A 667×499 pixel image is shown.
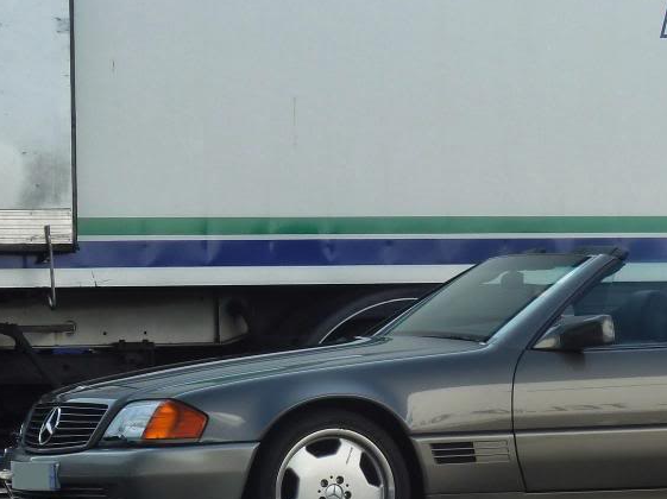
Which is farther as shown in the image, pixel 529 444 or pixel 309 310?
pixel 309 310

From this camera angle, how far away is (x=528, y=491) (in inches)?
529

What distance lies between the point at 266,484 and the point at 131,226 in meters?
5.06

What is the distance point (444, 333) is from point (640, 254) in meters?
4.40

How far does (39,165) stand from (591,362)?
15.2 ft

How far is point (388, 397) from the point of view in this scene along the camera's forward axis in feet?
43.5

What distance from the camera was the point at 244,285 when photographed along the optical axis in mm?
18266

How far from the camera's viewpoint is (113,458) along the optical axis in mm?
13028

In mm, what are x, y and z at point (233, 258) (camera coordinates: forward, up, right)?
(18077, -47, -521)

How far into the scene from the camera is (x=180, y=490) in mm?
12910

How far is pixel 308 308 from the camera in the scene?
1855 centimetres

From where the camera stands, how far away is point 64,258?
58.2 ft

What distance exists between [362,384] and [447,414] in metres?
0.36

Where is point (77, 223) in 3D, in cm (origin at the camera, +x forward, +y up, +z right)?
(1776, 13, -131)

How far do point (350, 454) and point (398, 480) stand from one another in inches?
8.3

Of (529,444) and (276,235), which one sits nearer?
(529,444)

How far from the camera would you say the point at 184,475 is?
12903 mm

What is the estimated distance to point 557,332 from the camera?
13.7 m

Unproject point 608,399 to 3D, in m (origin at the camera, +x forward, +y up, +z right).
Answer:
(13.58, -0.59, 1.08)

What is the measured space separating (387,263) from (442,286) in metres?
3.15

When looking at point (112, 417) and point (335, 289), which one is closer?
point (112, 417)
